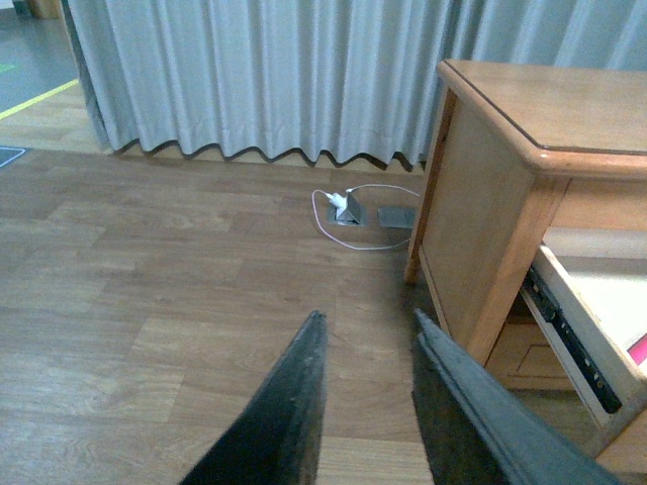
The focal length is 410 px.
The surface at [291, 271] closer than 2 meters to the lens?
yes
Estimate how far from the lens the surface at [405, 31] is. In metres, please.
about 1.319 meters
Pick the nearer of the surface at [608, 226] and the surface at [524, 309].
the surface at [608, 226]
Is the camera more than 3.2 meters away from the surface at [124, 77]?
no
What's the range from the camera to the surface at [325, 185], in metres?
about 1.474 meters
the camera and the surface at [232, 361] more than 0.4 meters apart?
yes
